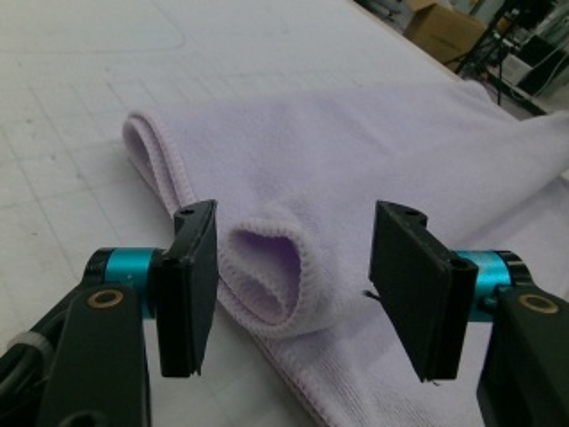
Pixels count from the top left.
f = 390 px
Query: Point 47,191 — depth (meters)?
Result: roughly 0.146 meters
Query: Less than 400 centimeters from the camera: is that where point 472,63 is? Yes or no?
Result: yes
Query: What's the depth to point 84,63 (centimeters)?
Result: roughly 21.1 centimeters
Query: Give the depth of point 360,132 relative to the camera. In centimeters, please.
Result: roughly 25.9 centimeters
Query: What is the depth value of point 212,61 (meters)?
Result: roughly 0.270 meters
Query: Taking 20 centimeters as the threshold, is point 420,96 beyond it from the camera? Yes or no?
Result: yes
